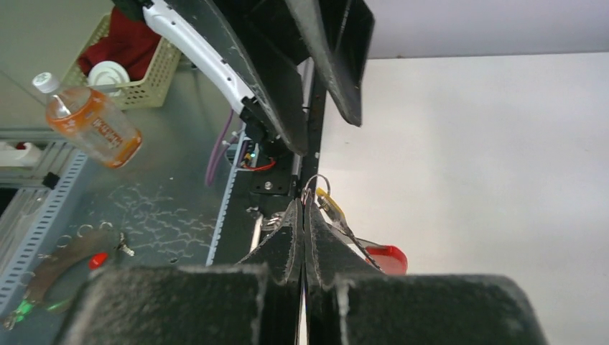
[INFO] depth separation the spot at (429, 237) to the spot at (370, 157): 3 inches
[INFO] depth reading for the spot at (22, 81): 33 inches
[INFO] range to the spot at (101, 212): 23 inches
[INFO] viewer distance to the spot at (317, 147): 23 inches
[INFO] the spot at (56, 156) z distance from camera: 27 inches
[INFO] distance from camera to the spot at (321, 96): 26 inches
